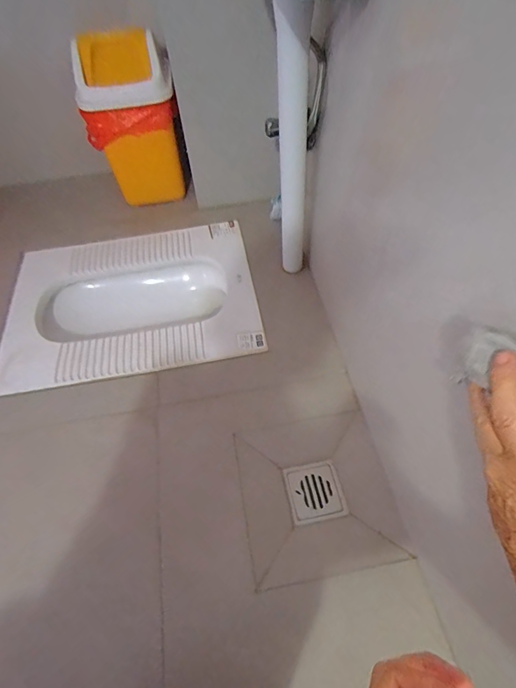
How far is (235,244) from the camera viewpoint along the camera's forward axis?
3.389 ft

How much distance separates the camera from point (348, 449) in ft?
2.231

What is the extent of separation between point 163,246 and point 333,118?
569 mm

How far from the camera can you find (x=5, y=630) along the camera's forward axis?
21.48 inches

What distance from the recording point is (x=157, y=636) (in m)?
0.540

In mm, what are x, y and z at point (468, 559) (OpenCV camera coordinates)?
(306, 314, 534)

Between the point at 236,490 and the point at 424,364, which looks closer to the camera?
the point at 236,490

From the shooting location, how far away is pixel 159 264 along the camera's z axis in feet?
3.305

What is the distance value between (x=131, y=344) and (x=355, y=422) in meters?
0.516

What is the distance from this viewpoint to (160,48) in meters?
0.864

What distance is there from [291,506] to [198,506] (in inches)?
6.31

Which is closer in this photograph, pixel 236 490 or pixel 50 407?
pixel 236 490

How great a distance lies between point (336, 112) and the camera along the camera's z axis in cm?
64.4

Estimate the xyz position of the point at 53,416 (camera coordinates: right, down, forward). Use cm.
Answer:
(-40.9, 14.5, 73.6)

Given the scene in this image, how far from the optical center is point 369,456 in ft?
2.186

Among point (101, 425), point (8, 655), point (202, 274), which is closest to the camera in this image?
point (8, 655)

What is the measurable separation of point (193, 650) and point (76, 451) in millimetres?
386

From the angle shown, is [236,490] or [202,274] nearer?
[236,490]

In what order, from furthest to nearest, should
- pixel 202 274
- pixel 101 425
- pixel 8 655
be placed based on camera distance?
1. pixel 202 274
2. pixel 101 425
3. pixel 8 655

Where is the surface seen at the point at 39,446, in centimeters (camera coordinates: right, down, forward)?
(-42.2, 19.8, 71.0)

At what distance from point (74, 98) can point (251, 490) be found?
40.67 inches

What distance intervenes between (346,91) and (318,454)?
24.94 inches

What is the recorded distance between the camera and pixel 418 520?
58.7cm
